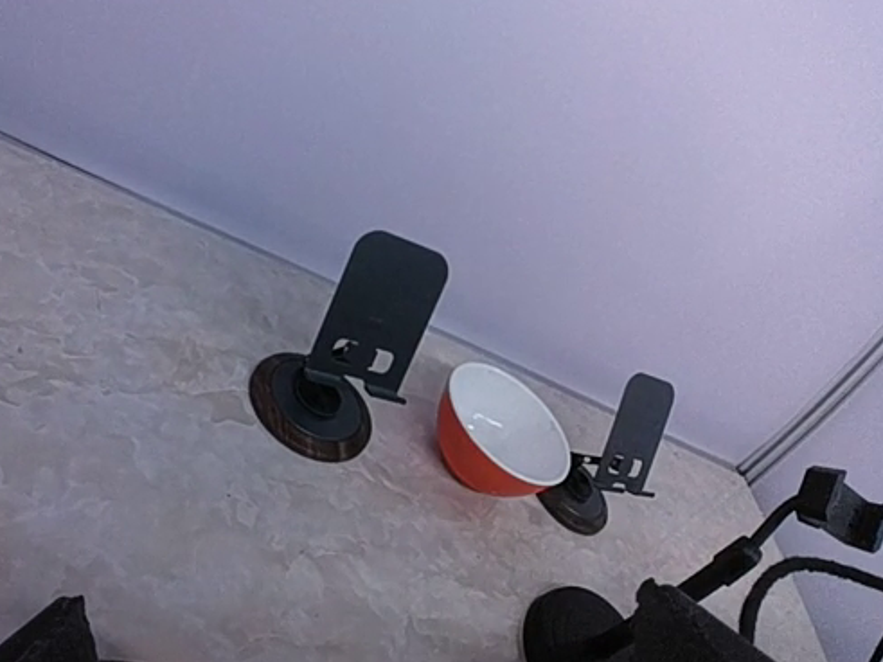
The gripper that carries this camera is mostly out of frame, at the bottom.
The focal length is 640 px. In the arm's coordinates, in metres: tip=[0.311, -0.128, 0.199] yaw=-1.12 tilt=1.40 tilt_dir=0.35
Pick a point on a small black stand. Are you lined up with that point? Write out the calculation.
Small black stand: at (308, 405)
Where the gripper would land, going straight down: below the picture
Offset right in the picture ~ 0.072 m
Offset up in the picture ~ 0.256 m
Picture right, in the arm's axes = (cos(yaw), sin(yaw)) = (cos(-1.12), sin(-1.12)) = (0.436, -0.900)
Picture up, in the arm's axes = (-sin(yaw), cos(yaw)) = (0.900, 0.436)
Move = offset right * picture right + offset up * picture up = 0.072 * (0.436, -0.900) + 0.256 * (0.900, 0.436) = (0.262, 0.047) m
Goal = tip + move = (0.311, -0.128) + (0.262, 0.047) = (0.573, -0.081) m
Distance to move = sqrt(0.262**2 + 0.047**2) = 0.266 m
Lined up (within 0.02 m)? 0.266 >= 0.02, so no
